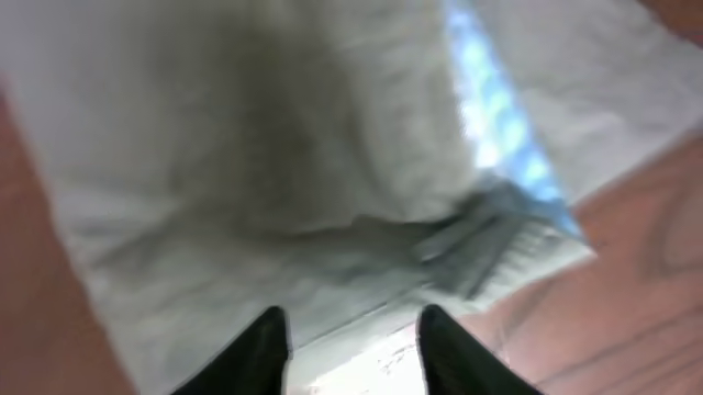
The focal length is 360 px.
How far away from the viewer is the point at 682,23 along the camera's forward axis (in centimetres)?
21.4

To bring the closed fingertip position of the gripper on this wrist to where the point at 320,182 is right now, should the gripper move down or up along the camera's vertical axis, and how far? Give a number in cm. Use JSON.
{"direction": "up", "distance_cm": 4.3}

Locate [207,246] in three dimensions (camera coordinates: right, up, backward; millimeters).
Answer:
(-82, -27, -199)

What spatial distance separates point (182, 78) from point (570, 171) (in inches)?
9.08

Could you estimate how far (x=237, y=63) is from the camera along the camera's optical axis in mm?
201

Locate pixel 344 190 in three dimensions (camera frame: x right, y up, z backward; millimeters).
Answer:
(-6, 4, -203)

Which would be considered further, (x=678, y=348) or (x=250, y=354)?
(x=678, y=348)

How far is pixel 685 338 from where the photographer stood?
21.3cm

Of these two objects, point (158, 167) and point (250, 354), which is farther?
point (158, 167)

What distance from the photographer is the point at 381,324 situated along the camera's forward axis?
0.668ft

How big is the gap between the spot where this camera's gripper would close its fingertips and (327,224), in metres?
0.110

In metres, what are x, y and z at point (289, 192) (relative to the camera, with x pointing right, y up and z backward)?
(-0.037, 0.003, -0.202)

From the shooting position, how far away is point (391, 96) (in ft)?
0.672

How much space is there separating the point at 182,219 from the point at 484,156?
17.6 centimetres

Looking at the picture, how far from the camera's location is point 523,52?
20.9 cm

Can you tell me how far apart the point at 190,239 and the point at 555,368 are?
0.225 m

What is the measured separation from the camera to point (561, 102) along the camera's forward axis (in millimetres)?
210

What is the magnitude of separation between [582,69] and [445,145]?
9.6 cm

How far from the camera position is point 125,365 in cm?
19.7

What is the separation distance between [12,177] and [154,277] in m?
0.094

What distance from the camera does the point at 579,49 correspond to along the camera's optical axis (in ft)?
0.692

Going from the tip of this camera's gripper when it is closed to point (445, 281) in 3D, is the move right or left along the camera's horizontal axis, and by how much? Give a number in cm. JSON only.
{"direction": "right", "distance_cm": 5.2}

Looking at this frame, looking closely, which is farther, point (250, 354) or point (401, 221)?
point (401, 221)

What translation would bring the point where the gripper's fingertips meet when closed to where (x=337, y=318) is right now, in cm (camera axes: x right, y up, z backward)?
(-0.8, -3.5, -10.7)

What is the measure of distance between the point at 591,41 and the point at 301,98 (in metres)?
0.176
